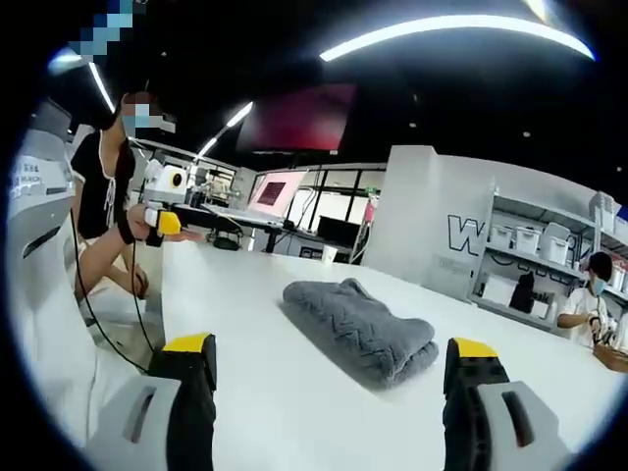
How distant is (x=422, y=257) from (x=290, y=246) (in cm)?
168.2

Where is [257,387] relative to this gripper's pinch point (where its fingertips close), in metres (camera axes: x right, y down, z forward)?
(-0.075, 0.076, 0.024)

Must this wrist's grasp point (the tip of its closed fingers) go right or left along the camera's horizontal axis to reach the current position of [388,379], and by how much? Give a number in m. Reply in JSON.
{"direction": "right", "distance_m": 0.056}

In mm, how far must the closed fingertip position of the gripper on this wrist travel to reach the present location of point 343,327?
129

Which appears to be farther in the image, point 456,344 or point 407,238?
point 407,238

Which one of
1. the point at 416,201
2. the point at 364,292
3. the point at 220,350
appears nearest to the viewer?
the point at 220,350

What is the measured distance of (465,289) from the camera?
5.411 feet

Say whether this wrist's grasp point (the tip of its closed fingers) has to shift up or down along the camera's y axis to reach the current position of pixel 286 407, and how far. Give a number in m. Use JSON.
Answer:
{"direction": "down", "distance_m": 0.086}

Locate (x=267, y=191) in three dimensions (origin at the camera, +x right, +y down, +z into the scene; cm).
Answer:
(-27.2, -24.8, 91.4)

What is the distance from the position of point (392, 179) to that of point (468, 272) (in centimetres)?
176.6

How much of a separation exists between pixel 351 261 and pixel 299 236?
3.064 feet

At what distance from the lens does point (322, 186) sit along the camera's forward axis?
490.2 centimetres

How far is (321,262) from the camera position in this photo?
3.289ft

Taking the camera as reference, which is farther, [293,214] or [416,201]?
[293,214]

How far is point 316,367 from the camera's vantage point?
0.211 m

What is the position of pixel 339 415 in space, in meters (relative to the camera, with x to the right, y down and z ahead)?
(0.012, 0.154, 0.140)

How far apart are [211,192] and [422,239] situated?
4717 mm

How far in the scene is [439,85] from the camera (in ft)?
5.084

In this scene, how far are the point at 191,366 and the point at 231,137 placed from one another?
214.37 inches

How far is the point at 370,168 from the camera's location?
400.5cm

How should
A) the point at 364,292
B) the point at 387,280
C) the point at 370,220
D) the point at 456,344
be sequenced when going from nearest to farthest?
1. the point at 456,344
2. the point at 364,292
3. the point at 387,280
4. the point at 370,220

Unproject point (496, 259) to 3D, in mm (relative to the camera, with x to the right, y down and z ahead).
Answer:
(2133, 180, 1952)

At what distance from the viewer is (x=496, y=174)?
2009mm

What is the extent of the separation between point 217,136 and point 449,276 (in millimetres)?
5441

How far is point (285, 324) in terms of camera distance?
0.299 metres

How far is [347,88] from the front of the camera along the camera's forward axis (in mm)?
654
